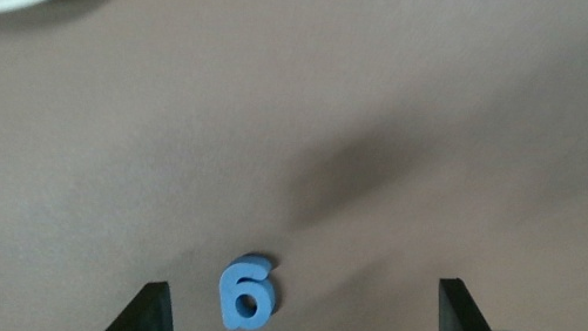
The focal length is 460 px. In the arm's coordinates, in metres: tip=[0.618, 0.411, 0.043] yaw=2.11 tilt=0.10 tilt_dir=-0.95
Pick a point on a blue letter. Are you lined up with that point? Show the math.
Blue letter: at (245, 289)
Going straight down, the gripper lands at: (321, 239)
Gap right in the image ≈ -0.034 m
Gap up in the image ≈ -0.022 m
Image right, in the arm's axes = (cos(yaw), sin(yaw)) = (cos(2.11), sin(2.11)) = (-0.513, 0.858)
Image up, in the arm's axes = (-sin(yaw), cos(yaw)) = (-0.858, -0.513)
Move = gap right · image right + gap up · image up = -0.034 · (-0.513, 0.858) + (-0.022) · (-0.858, -0.513) = (0.036, -0.018) m
Goal = tip + move = (0.618, 0.411) + (0.036, -0.018) = (0.654, 0.393) m
Distance to move = √(0.036² + (-0.018)²) = 0.040 m
Lined up (within 0.02 m)? 0.040 ≥ 0.02, so no
